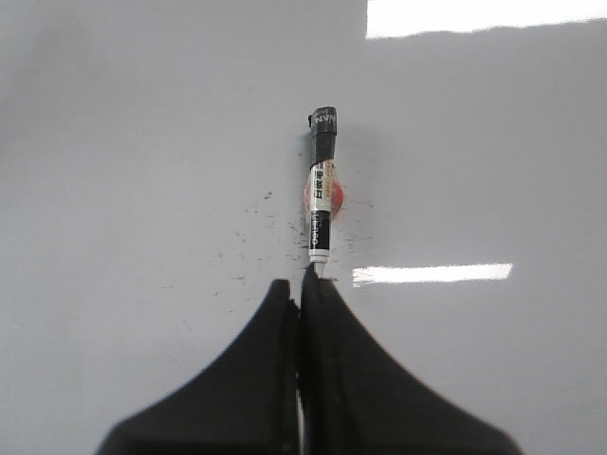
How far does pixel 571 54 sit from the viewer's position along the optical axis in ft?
1.230

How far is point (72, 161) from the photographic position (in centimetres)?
37.3

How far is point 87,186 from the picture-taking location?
36.8cm

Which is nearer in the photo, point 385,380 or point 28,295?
point 385,380

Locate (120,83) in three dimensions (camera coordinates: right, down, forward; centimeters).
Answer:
(-15.1, -10.1, 38.6)

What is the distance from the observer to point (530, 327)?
1.094ft

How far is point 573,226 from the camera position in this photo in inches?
13.68

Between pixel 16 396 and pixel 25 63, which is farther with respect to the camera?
pixel 25 63

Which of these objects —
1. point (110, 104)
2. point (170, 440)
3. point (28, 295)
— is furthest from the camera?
point (110, 104)

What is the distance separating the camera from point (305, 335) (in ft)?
0.353

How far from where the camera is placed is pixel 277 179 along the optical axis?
0.364 meters

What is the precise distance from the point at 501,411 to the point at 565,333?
72 mm

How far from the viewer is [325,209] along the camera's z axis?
331mm

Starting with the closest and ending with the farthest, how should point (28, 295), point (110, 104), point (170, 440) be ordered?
point (170, 440) < point (28, 295) < point (110, 104)

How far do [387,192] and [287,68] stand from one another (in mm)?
131

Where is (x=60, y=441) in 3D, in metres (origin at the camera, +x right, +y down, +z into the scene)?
(-0.171, 0.164, 0.327)

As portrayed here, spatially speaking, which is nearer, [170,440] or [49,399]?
[170,440]

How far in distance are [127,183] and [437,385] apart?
27.6 centimetres

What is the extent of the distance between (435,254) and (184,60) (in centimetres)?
25.6

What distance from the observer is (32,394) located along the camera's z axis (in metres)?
0.335

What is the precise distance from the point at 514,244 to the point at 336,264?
0.435 feet

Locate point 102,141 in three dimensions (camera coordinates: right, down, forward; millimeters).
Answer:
(-162, -52, 375)

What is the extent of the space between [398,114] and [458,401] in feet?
0.709
